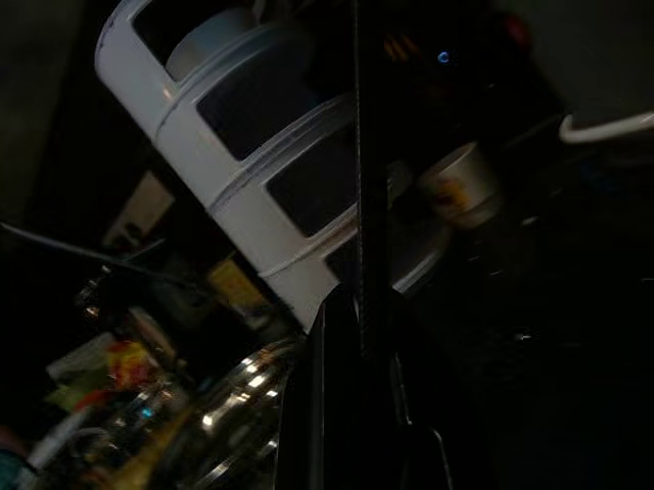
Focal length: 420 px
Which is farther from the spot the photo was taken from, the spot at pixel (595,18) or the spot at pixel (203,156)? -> The spot at pixel (203,156).
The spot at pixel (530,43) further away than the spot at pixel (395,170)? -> No.
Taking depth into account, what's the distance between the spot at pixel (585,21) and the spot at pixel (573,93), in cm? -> 6.0 centimetres.
